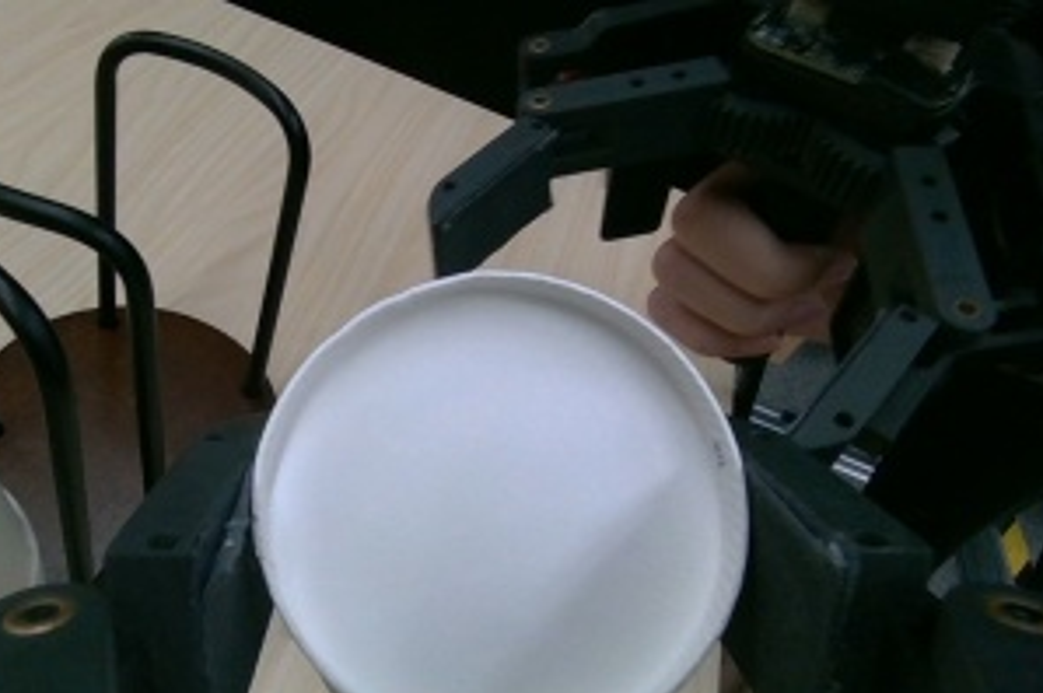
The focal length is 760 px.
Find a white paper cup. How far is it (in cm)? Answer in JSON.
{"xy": [498, 474], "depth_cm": 8.4}
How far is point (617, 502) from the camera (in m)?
0.08
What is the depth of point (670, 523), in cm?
8.3
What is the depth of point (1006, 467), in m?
0.41
